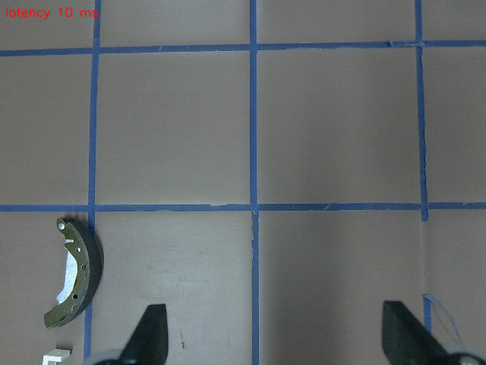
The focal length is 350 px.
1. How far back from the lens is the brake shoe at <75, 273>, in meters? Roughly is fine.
0.50 m.
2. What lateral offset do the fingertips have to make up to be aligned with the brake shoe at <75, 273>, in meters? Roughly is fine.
0.25 m left.
